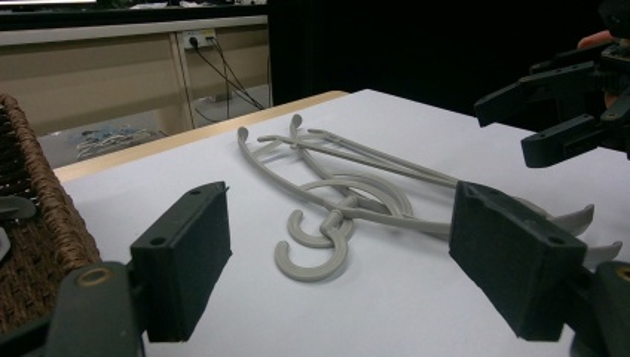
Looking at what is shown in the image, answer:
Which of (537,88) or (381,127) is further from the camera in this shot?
(381,127)

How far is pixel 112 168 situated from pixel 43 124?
4.040 ft

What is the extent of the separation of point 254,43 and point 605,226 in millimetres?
1690

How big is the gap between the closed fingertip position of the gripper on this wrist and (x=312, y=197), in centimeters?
23.1

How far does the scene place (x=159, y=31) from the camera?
1.398 meters

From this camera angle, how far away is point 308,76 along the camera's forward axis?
1.469m

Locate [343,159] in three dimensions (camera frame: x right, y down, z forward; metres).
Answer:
(0.041, -0.024, 0.435)

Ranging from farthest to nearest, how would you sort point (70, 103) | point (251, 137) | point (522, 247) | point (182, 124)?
point (182, 124), point (70, 103), point (251, 137), point (522, 247)

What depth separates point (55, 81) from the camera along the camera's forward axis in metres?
1.260

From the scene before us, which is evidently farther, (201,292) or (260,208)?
(260,208)

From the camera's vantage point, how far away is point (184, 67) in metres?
1.534

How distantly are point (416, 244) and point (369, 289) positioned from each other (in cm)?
7.2

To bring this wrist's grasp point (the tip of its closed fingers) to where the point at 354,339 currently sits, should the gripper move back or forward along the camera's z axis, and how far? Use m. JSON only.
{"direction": "forward", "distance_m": 0.104}

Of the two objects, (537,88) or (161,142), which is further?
(161,142)

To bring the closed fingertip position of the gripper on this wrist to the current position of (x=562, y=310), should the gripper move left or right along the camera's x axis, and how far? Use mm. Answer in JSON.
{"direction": "right", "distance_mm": 42}

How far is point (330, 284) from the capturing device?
0.842ft

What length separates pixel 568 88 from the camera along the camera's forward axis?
0.246 meters

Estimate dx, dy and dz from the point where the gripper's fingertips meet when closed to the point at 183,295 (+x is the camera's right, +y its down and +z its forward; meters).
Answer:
(-0.039, 0.019, -0.042)

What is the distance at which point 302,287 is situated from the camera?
25.3 cm

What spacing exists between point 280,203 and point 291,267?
96 mm

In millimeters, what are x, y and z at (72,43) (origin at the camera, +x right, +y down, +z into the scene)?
(-943, -523, 1246)

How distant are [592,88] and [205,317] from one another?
33.1 centimetres

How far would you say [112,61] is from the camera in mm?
1350

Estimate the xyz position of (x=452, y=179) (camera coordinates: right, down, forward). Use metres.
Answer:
(0.159, 0.002, 0.366)

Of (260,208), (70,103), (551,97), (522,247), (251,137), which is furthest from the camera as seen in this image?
(70,103)

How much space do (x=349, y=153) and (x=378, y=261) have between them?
16.7cm

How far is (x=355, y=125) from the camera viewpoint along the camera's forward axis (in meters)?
0.537
